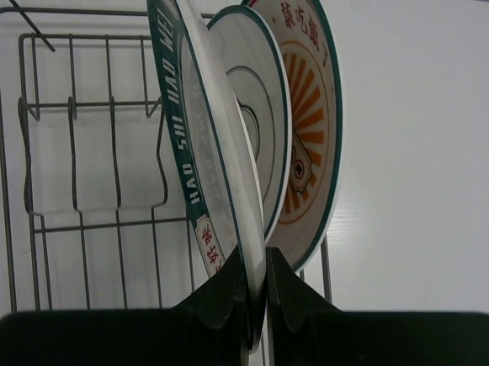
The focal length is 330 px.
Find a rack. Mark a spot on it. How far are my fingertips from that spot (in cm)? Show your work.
Where the fingertips would meet: at (255, 254), depth ≈ 14.9 cm
Rack: at (32, 105), depth ≈ 30.4 cm
Forward = object depth - fingertip depth = 30.4 - 14.9 = 15.5 cm
Right of the fingertips ≈ -21.0 cm
Down from the fingertips ≈ -11.5 cm
Distance = sqrt(forward^2 + right^2 + down^2) = sqrt(15.5^2 + (-21.0)^2 + (-11.5)^2) = 28.5 cm
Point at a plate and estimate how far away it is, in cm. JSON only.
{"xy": [298, 23], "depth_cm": 18.5}
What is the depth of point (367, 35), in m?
0.38
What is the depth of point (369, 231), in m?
0.37
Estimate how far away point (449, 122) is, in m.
0.39
